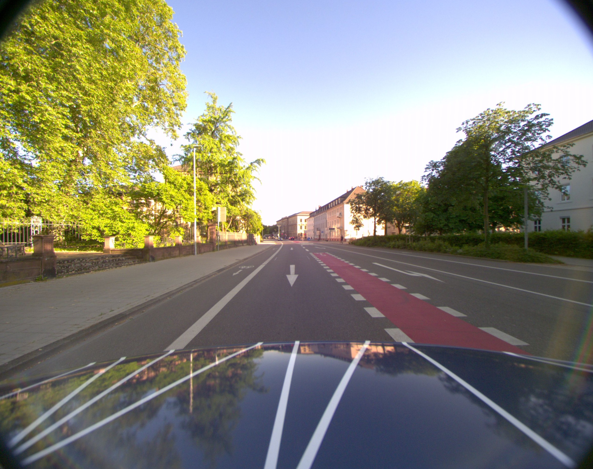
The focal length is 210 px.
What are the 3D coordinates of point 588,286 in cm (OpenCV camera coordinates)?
(915, 156, 656)

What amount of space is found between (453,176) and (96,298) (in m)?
18.9

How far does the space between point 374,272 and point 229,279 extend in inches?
244

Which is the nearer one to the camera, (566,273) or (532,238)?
(566,273)

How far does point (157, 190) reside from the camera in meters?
14.5

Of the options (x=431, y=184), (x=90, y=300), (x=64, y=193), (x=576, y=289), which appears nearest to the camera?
(x=90, y=300)

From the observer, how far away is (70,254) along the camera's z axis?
41.2 ft

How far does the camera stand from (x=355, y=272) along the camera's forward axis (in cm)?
928

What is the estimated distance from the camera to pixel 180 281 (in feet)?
25.3

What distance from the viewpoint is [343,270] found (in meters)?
9.65

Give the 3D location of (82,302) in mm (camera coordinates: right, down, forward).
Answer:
(-5406, 1634, 5231)

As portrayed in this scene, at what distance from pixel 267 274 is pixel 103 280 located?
600 centimetres

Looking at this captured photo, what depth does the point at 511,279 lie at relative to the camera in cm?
765

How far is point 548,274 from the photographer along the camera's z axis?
8809mm

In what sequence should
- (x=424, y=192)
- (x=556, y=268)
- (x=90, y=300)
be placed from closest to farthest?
(x=90, y=300)
(x=556, y=268)
(x=424, y=192)

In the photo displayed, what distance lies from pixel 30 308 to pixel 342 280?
8.26 meters

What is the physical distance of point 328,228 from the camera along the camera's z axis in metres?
63.6

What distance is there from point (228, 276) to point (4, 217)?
64.6 feet

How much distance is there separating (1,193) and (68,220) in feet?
32.2

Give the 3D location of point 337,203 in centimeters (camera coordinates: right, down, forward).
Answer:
(1309, -1097, 6879)

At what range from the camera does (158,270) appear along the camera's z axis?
32.4 ft

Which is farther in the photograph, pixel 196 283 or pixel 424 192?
pixel 424 192
